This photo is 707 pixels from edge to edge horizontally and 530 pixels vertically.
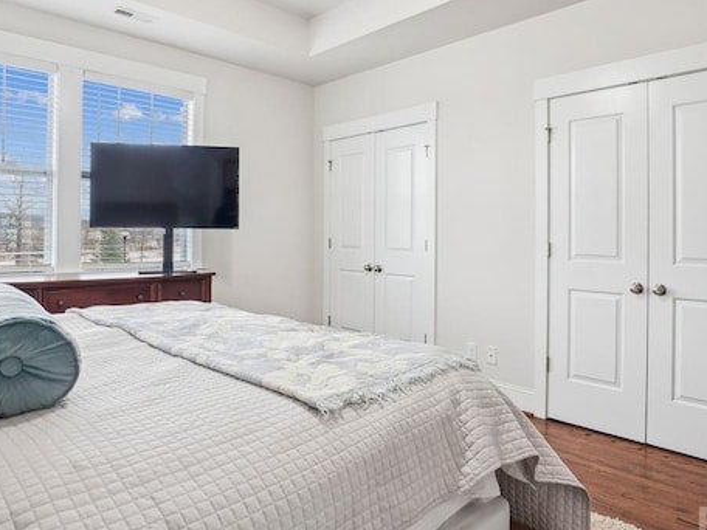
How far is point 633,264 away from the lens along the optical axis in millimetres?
2941

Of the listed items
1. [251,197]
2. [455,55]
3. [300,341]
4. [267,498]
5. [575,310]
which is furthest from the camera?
[251,197]

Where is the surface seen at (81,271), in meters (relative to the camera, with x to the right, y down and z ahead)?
(-1.92, 0.05, 3.67)

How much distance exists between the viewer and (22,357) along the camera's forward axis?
40.4 inches

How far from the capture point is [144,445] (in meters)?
0.87

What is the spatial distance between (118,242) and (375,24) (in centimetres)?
246

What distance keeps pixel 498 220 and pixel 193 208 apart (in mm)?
2214

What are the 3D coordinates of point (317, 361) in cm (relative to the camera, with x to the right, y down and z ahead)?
(-10, 27, 142)

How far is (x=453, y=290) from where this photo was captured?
3853 millimetres

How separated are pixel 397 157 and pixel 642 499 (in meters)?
2.90

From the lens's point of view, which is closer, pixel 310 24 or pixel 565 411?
pixel 565 411

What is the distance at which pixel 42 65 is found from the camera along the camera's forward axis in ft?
11.3

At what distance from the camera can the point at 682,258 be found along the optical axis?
2.76 metres

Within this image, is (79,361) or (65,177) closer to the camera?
(79,361)

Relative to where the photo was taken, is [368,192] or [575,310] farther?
[368,192]

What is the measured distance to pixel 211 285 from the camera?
4.09 meters

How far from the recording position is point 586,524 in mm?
1413

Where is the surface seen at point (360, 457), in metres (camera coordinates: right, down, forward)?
(0.01, 0.38, 1.01)

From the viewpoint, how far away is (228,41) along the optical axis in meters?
3.81

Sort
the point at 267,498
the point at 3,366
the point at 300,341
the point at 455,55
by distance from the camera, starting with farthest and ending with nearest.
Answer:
the point at 455,55 → the point at 300,341 → the point at 3,366 → the point at 267,498

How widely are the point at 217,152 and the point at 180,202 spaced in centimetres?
48

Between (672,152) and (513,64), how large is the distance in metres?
1.20

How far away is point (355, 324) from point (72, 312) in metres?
2.68
